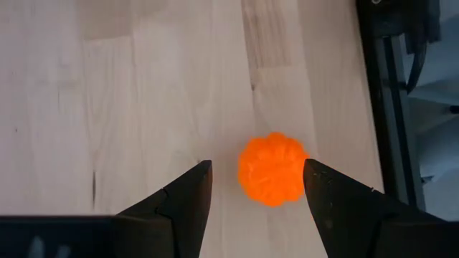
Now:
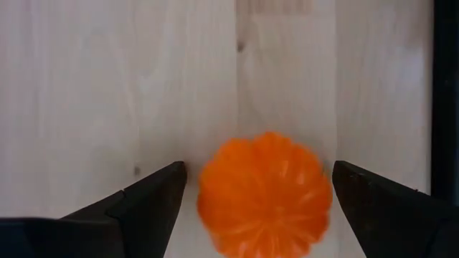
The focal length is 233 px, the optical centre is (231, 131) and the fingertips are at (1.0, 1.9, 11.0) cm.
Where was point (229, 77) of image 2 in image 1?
[248, 105]
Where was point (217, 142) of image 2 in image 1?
[244, 141]
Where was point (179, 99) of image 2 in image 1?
[220, 118]
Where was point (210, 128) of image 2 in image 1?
[239, 133]
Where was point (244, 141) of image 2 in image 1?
[260, 138]
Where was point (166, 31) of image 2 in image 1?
[210, 81]
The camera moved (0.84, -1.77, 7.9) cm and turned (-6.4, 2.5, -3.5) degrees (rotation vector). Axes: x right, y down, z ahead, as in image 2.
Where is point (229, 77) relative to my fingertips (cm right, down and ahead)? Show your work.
Match in image 1: (248, 105)
Lens distortion: small, but the shift is too small to rely on once the turn is undone
Estimated depth ≈ 11.0 cm
Right of the camera = (x - centre x) * depth / focal length = (229 - 231) * 11.0 / 233 = -0.1 cm
Down from the camera = (y - centre y) * depth / focal length = (77 - 131) * 11.0 / 233 = -2.5 cm
From the fingertips = (right, down, depth) - fingertips = (-0.1, -2.5, 11.0) - (1.0, 1.9, 11.0) = (-1.1, -4.4, 0.0) cm
Between the fingers? no
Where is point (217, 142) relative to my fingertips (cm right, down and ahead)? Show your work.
Match in image 1: (244, 141)
Lens distortion: small
Without the rotation = (244, 141) rotated by (6.4, -2.5, 3.5) degrees = (234, 115)
Parallax in y = 115 - 142 = -27 px
Pixels from centre = 115 - 131 = -16 px
Depth = (focal length * move down - pixels from centre * move ahead) / parallax = (233 * (-1.77) - (-16) * 7.9) / (-27) = (-412.41 - (-126.4)) / (-27) = -286.01 / (-27) = 10.6 cm
Right of the camera = (x - centre x) * depth / focal length = (217 - 231) * 10.6 / 233 = -0.6 cm
Down from the camera = (y - centre y) * depth / focal length = (142 - 131) * 10.6 / 233 = 0.5 cm
From the fingertips = (right, down, depth) - fingertips = (-0.6, 0.5, 10.6) - (1.0, 1.9, 11.0) = (-1.6, -1.4, -0.4) cm
Between the fingers? maybe
